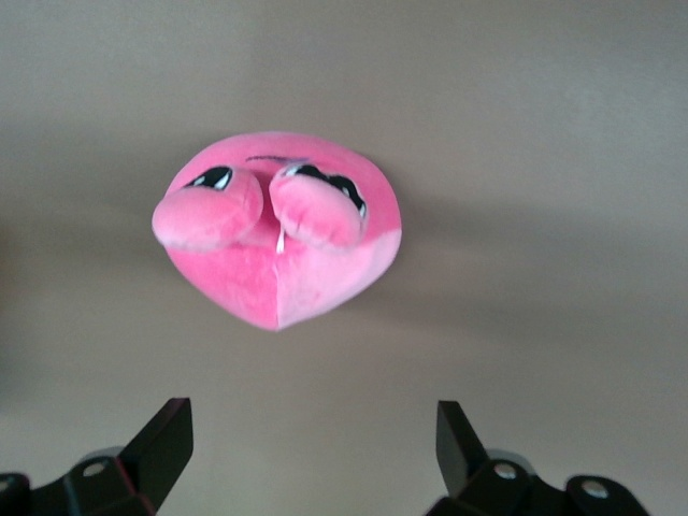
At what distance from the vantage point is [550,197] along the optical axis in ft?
1.297

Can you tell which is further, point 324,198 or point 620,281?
point 620,281

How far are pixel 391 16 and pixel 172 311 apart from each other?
0.349m

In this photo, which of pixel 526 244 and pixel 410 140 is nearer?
pixel 410 140

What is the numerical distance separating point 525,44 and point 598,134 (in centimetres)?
10.7

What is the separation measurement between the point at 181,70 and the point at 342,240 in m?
0.255

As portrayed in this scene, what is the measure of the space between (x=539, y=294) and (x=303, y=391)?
27.5 cm

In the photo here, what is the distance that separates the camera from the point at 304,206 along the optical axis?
20.7 centimetres

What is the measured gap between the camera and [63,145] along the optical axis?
37.7 centimetres

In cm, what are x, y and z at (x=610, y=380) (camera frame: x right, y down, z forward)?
(29.6, 13.6, 46.4)

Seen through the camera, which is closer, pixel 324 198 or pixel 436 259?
pixel 324 198

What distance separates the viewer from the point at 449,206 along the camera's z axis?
398 mm

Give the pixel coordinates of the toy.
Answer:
(277, 231)

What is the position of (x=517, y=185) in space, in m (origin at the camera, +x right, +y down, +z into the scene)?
(0.161, -0.070, 0.392)

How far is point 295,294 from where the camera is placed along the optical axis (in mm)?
273

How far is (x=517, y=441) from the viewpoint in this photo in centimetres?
49.2

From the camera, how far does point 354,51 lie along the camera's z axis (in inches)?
13.89

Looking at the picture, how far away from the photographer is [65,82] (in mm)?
360
